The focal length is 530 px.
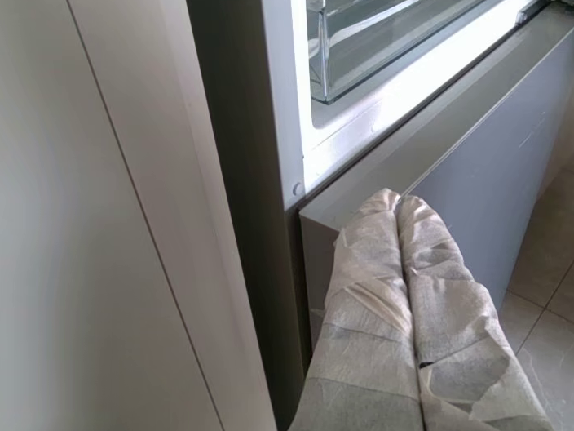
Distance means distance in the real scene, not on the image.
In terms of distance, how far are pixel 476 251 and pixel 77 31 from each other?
0.598 m

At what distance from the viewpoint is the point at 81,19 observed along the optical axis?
25.2 cm

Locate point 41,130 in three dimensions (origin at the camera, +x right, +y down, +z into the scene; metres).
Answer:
(-0.110, -0.039, 0.258)

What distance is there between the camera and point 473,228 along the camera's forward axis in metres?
0.651

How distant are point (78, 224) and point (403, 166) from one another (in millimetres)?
276

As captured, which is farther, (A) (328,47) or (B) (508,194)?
(B) (508,194)

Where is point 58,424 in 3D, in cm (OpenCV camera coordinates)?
(-13.9, 12.8, 33.6)

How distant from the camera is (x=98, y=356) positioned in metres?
0.342

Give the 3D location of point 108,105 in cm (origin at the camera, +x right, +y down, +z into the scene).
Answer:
(-8.8, -5.5, 28.0)

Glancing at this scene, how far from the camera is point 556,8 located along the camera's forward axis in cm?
69.5

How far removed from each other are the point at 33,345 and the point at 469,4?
53.4cm

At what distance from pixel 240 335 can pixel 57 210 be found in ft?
0.779

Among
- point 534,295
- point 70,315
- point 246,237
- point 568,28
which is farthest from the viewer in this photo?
point 534,295

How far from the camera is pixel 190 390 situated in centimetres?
44.2

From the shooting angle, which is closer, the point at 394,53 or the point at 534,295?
the point at 394,53

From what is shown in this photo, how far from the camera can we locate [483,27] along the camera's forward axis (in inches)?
23.11

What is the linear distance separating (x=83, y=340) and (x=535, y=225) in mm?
1364

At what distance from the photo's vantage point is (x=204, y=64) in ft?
1.147

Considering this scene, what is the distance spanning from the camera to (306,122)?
1.273 feet

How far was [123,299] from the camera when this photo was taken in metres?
0.341

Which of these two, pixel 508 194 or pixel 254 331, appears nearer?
pixel 254 331

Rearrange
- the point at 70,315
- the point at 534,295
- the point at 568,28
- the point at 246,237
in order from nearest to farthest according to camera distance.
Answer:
1. the point at 70,315
2. the point at 246,237
3. the point at 568,28
4. the point at 534,295

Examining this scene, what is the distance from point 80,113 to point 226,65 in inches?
4.15
